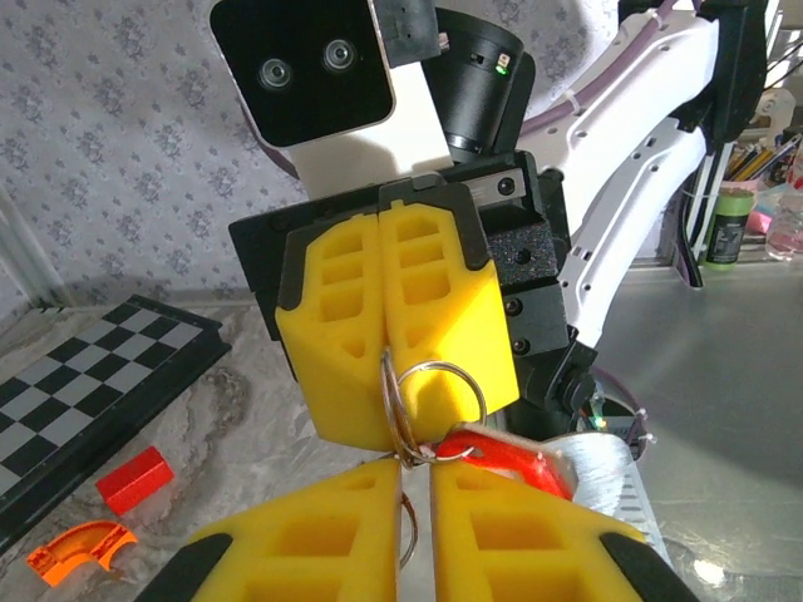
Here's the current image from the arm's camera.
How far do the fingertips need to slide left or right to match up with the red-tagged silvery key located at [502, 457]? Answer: 0.016 meters to the right
